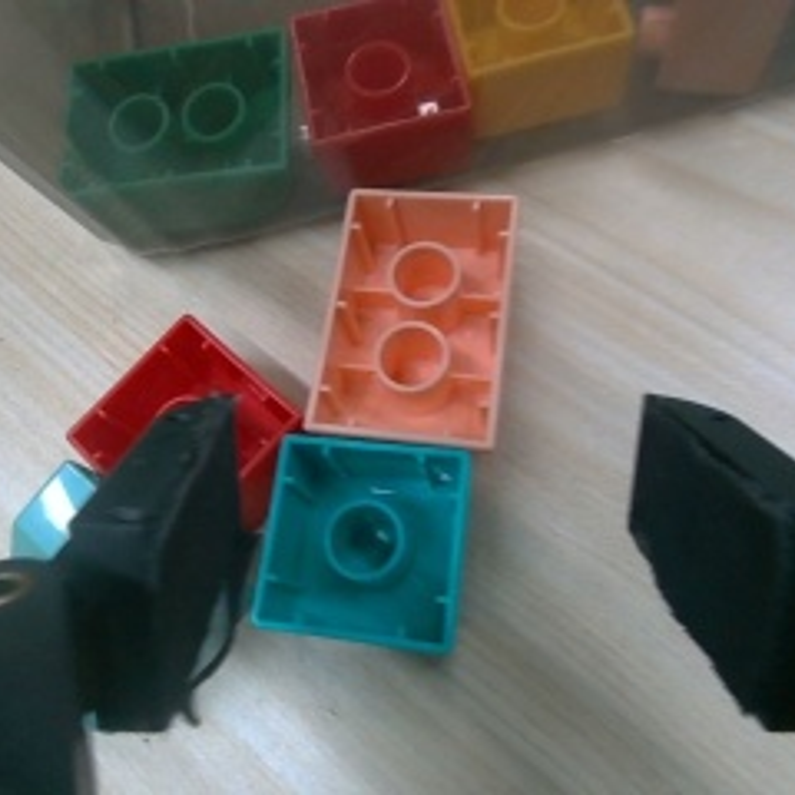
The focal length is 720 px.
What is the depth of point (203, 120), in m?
0.124
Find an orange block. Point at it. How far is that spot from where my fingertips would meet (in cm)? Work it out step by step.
Where the fingertips would meet: at (433, 439), depth: about 11.2 cm
Orange block: at (419, 306), depth: about 12.8 cm
Ahead = object depth - fingertip depth = 12.8 - 11.2 = 1.6 cm
Right of the fingertips: about -0.1 cm
Down from the fingertips: about -2.3 cm
Straight-line distance = sqrt(ahead^2 + right^2 + down^2) = sqrt(1.6^2 + (-0.1)^2 + (-2.3)^2) = 2.8 cm
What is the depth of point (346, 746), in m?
0.127
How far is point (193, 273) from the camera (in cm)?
16.5
